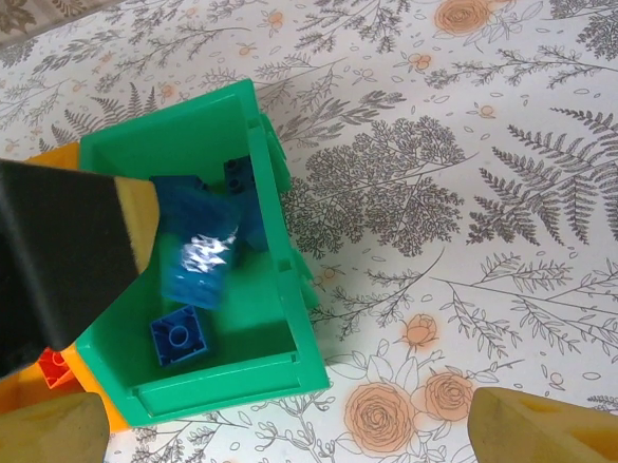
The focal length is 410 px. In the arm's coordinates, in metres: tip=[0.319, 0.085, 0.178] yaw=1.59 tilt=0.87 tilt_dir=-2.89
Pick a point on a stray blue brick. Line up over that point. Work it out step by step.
Stray blue brick: pixel (180, 340)
Spot straight below the gripper: (364, 419)
Error right in the image ~ -0.108 m
Error up in the image ~ 0.049 m
Image right, in the arm's axes = (cos(yaw), sin(yaw)) = (cos(1.59), sin(1.59)) = (-0.019, 1.000)
Image up, in the arm's axes = (-sin(yaw), cos(yaw)) = (-1.000, -0.019)
Move = error right * image right + error up * image up = -0.108 * (-0.019, 1.000) + 0.049 * (-1.000, -0.019) = (-0.047, -0.109) m
Goal = tip + move = (0.319, 0.085) + (-0.047, -0.109) = (0.272, -0.024) m
Length of the move = sqrt((-0.047)**2 + (-0.109)**2) = 0.119 m
Lined up before the move (within 0.02 m)? 0.119 >= 0.02, so no
